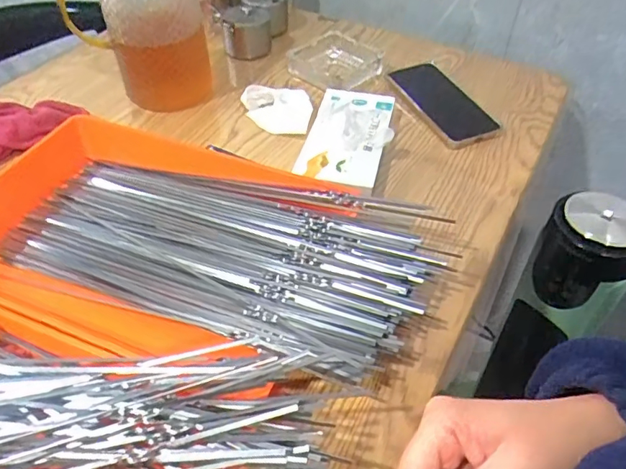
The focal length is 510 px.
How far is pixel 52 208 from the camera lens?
516 mm

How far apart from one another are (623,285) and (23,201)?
0.714 metres

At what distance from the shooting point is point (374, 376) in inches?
15.13

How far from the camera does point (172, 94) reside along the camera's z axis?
0.655m

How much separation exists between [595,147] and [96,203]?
809 mm

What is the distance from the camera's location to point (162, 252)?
0.470 m

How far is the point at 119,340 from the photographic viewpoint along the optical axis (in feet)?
1.384

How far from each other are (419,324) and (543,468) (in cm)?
19.3

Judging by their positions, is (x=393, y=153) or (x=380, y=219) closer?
(x=380, y=219)

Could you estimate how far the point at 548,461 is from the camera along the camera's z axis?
26.4 centimetres

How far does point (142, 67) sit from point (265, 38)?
202 mm

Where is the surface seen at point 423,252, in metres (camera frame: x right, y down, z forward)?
(0.100, 0.016, 0.456)

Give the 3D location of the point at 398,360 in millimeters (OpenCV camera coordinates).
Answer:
(71, 105, 423)

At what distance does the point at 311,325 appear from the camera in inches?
16.16

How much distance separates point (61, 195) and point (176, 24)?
23.7cm

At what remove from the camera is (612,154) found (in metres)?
0.879

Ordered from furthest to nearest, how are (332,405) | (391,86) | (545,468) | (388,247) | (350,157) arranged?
1. (391,86)
2. (350,157)
3. (388,247)
4. (332,405)
5. (545,468)

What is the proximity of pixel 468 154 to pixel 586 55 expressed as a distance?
395mm

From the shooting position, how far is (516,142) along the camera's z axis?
0.654 meters

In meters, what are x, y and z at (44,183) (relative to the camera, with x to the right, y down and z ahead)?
(-0.285, -0.054, 0.537)

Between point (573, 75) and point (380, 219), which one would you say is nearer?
point (380, 219)

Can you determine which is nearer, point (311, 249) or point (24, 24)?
point (311, 249)

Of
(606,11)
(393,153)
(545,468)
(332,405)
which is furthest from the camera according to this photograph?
(606,11)
